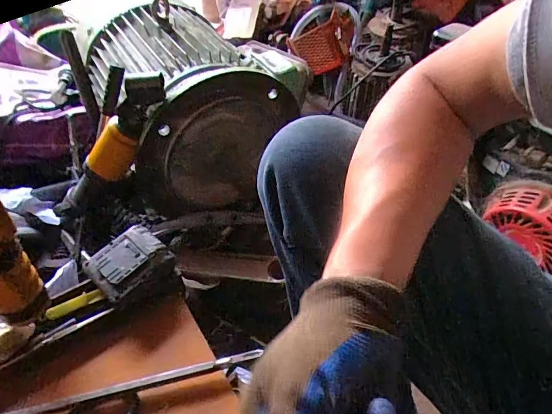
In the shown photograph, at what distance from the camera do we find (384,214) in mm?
272

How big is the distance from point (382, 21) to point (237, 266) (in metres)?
0.883

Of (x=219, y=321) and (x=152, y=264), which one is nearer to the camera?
(x=152, y=264)

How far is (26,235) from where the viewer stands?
0.749 metres

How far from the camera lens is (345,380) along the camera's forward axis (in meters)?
0.194

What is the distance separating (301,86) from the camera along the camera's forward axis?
106.1 cm

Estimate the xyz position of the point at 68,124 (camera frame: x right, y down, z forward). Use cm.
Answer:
(-44.3, -17.6, 83.0)

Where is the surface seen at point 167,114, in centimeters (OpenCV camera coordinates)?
(-17.9, -15.3, 64.0)

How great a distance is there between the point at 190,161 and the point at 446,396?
556 millimetres

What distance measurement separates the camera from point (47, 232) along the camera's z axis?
0.763 meters

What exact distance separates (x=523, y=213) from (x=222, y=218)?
1.748ft

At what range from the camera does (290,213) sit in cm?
35.9

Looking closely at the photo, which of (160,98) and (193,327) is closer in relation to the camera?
(193,327)

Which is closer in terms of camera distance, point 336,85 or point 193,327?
point 193,327

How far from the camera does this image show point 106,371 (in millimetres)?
478

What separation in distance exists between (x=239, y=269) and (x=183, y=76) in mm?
363

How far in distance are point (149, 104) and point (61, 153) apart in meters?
0.334

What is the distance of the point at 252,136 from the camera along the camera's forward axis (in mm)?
770

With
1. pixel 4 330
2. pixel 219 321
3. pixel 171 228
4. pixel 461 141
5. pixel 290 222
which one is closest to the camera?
pixel 461 141

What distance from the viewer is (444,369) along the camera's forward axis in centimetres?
35.5

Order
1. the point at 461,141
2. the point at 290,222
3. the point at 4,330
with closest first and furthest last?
the point at 461,141
the point at 290,222
the point at 4,330

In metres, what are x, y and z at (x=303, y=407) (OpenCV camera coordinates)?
(0.013, 0.093, 0.181)

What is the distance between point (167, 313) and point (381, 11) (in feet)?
3.484
